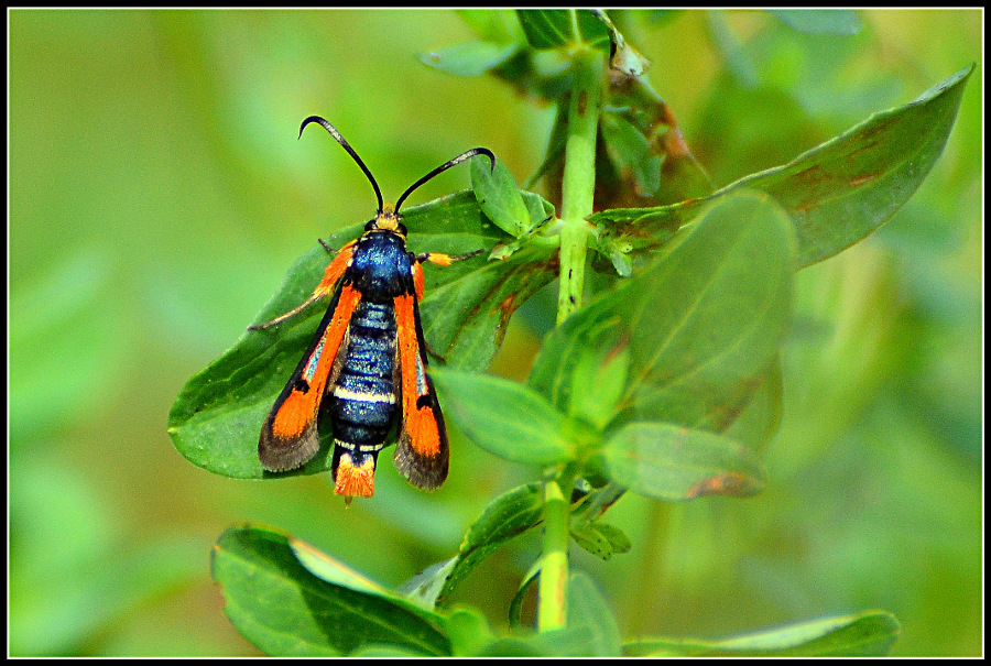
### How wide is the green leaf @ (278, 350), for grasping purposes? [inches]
0.4 in.

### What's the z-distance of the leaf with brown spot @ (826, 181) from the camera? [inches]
1.8 in.

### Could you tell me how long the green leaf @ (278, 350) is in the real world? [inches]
0.8 in.

